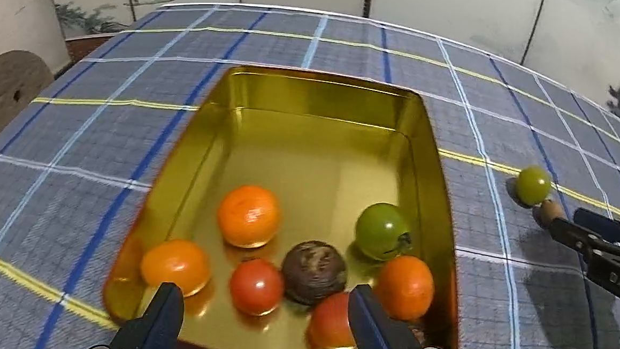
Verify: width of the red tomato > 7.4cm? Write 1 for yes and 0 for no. 0
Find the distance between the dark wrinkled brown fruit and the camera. approximately 17.7cm
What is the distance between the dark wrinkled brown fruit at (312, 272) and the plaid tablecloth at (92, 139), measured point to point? approximately 25.4cm
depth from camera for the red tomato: approximately 17.1cm
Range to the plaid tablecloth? approximately 29.7cm
